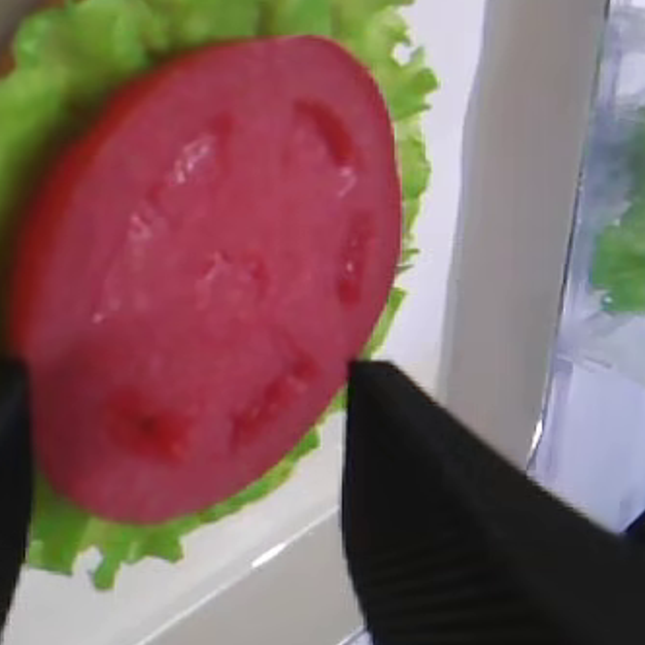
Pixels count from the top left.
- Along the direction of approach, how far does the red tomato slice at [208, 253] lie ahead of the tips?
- 3.0 cm
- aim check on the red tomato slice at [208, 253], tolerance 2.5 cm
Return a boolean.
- True
